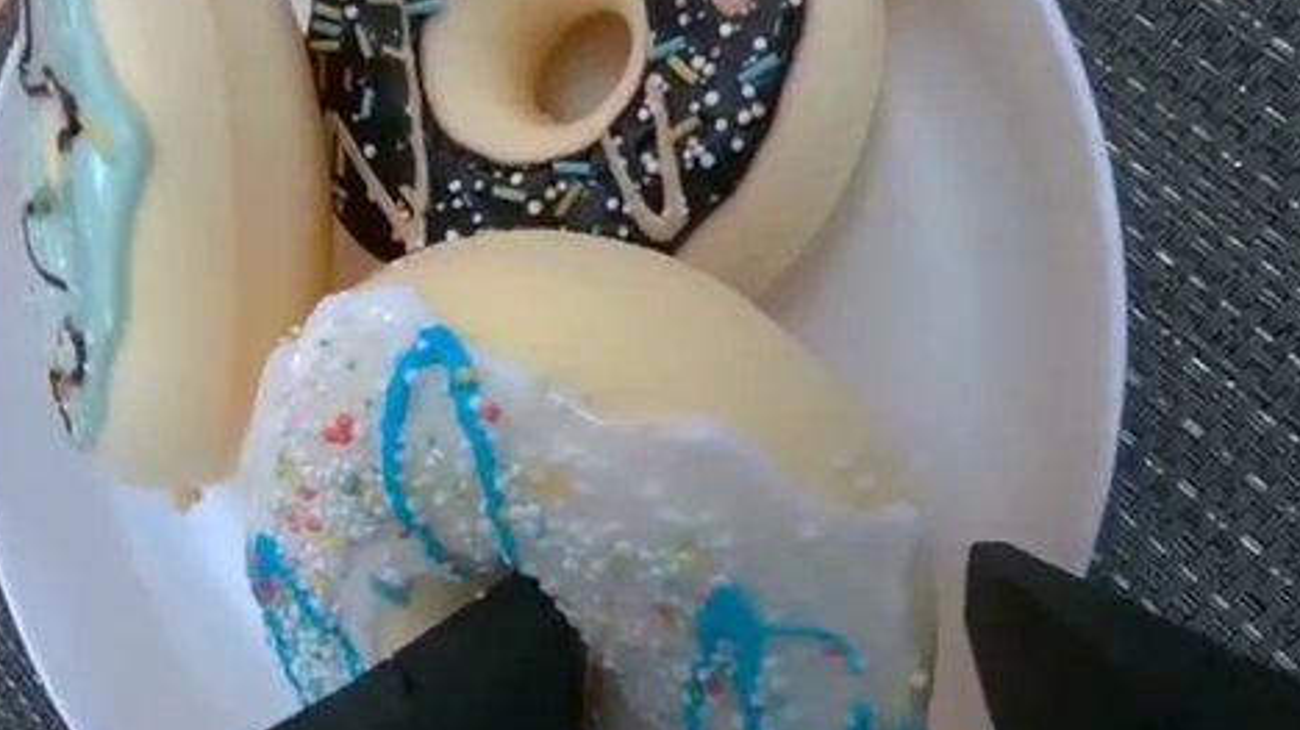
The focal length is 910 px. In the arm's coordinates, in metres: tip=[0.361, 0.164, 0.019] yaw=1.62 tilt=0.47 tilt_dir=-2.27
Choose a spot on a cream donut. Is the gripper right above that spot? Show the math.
Cream donut: pixel (609, 528)
Where the gripper would land: (784, 576)
Offset right in the image ≈ -0.010 m
Offset up in the image ≈ 0.009 m
Image right, in the arm's axes = (cos(yaw), sin(yaw)) = (cos(1.62), sin(1.62)) = (-0.049, 0.999)
Image up, in the arm's axes = (-sin(yaw), cos(yaw)) = (-0.999, -0.049)
Move = offset right * image right + offset up * image up = -0.010 * (-0.049, 0.999) + 0.009 * (-0.999, -0.049) = (-0.009, -0.010) m
Goal = tip + move = (0.361, 0.164) + (-0.009, -0.010) = (0.352, 0.154) m
Length of the move = sqrt((-0.009)^2 + (-0.010)^2) = 0.013 m
Lined up (within 0.02 m)? 0.013 < 0.02, so yes
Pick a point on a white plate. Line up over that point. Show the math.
White plate: pixel (1056, 248)
Where the gripper would land: (784, 576)
Offset right in the image ≈ 0.030 m
Offset up in the image ≈ 0.040 m
Image right, in the arm's axes = (cos(yaw), sin(yaw)) = (cos(1.62), sin(1.62)) = (-0.049, 0.999)
Image up, in the arm's axes = (-sin(yaw), cos(yaw)) = (-0.999, -0.049)
Move = offset right * image right + offset up * image up = 0.030 * (-0.049, 0.999) + 0.040 * (-0.999, -0.049) = (-0.041, 0.028) m
Goal = tip + move = (0.361, 0.164) + (-0.041, 0.028) = (0.320, 0.192) m
Length of the move = sqrt((-0.041)^2 + 0.028^2) = 0.050 m
Already lined up (within 0.02 m)? 0.050 >= 0.02, so no
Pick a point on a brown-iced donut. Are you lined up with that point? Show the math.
Brown-iced donut: pixel (720, 84)
Where the gripper would land: (784, 576)
Offset right in the image ≈ -0.008 m
Offset up in the image ≈ 0.058 m
Image right, in the arm's axes = (cos(yaw), sin(yaw)) = (cos(1.62), sin(1.62)) = (-0.049, 0.999)
Image up, in the arm's axes = (-sin(yaw), cos(yaw)) = (-0.999, -0.049)
Move = offset right * image right + offset up * image up = -0.008 * (-0.049, 0.999) + 0.058 * (-0.999, -0.049) = (-0.058, -0.011) m
Goal = tip + move = (0.361, 0.164) + (-0.058, -0.011) = (0.303, 0.153) m
Length of the move = sqrt((-0.058)^2 + (-0.011)^2) = 0.059 m
Lined up (within 0.02 m)? 0.059 >= 0.02, so no
